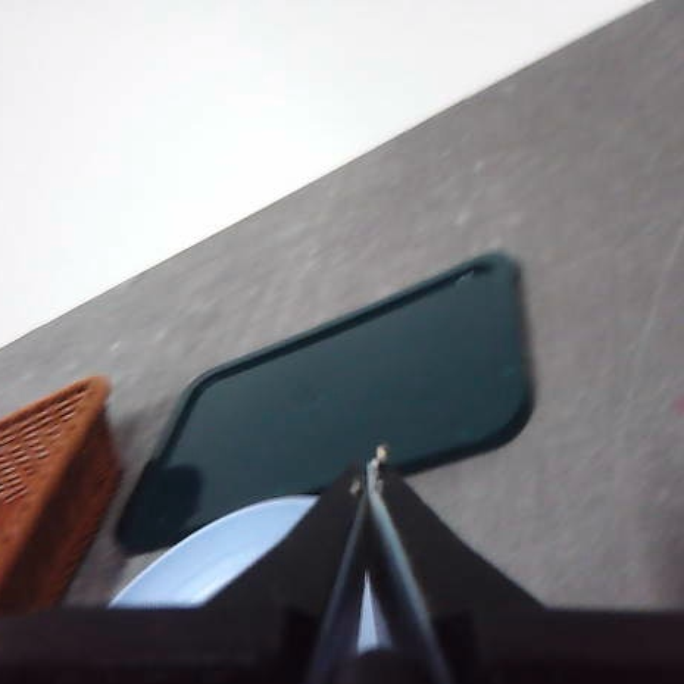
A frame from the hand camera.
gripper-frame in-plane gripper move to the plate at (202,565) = left by 75 millimeters / down by 125 millimeters
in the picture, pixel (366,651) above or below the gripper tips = below
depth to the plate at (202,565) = 297 millimeters
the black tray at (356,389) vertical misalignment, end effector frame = down by 88 millimeters
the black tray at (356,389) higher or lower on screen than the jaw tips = higher
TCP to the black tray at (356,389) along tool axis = 248 millimeters
